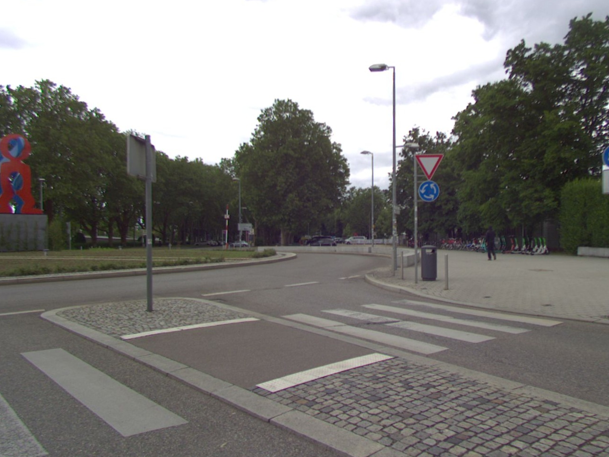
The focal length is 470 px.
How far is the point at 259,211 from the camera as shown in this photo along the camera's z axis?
68558 millimetres

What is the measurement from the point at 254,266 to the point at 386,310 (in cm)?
1444

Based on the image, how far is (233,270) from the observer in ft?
69.9

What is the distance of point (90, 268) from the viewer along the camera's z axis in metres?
19.1

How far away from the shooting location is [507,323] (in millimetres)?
7869

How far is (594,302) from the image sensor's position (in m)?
9.26

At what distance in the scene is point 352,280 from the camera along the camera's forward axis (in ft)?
55.0

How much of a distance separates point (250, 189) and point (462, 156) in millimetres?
35624

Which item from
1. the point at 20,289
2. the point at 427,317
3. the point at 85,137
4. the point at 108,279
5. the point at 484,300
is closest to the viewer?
the point at 427,317

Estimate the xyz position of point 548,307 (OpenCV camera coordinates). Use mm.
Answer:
(4852, 1529, 9026)

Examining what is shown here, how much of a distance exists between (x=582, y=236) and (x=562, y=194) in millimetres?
4057

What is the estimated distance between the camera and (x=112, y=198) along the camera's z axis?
3167 inches

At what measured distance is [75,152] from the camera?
65.0 meters

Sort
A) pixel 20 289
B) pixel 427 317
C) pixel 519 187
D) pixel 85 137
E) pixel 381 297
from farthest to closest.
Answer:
pixel 85 137 → pixel 519 187 → pixel 20 289 → pixel 381 297 → pixel 427 317

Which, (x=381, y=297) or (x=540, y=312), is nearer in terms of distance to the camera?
(x=540, y=312)

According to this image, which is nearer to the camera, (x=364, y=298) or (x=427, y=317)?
(x=427, y=317)

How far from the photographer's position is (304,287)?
47.8ft

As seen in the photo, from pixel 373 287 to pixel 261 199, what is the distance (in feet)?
171

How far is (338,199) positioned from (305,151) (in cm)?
1305

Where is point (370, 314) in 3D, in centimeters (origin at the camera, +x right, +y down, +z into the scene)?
(129, 162, 899)

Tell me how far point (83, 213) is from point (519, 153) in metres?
67.1

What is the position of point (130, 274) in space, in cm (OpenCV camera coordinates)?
(-661, 172, 1846)

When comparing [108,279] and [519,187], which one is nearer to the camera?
[108,279]
